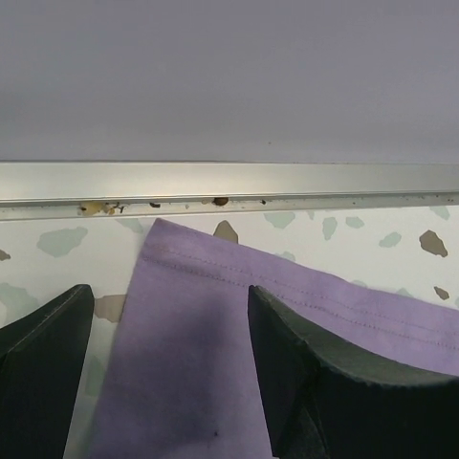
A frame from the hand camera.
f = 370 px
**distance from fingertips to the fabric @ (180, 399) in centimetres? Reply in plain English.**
4.5 cm from the fingertips.

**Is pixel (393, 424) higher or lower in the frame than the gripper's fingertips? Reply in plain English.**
In the frame, pixel (393, 424) appears lower than the gripper's fingertips.

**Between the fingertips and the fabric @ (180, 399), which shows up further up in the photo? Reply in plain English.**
In the photo, the fingertips appear further up.

